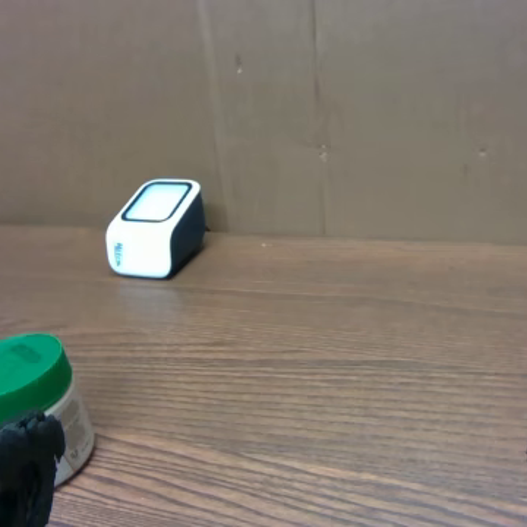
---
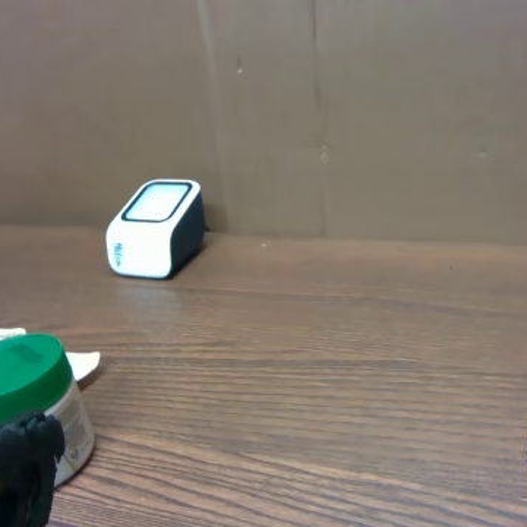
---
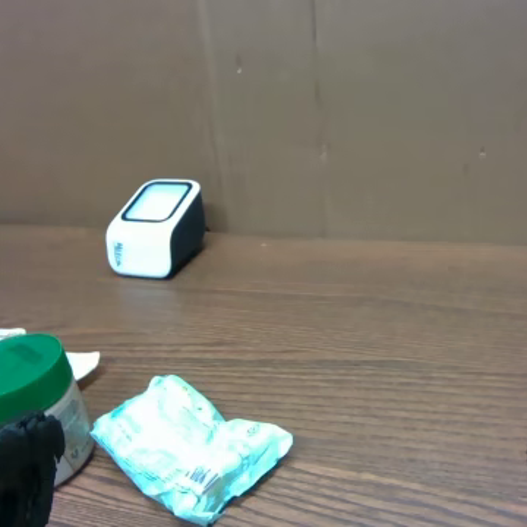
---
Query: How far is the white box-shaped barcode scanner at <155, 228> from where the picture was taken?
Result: It's about 21.9 in away.
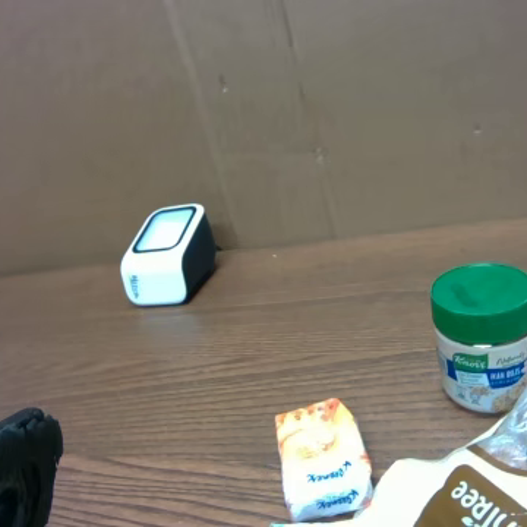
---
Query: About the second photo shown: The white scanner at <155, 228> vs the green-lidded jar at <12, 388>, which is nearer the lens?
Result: It's the green-lidded jar.
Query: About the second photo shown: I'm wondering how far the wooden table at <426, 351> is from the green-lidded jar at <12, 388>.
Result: Roughly 12.1 in.
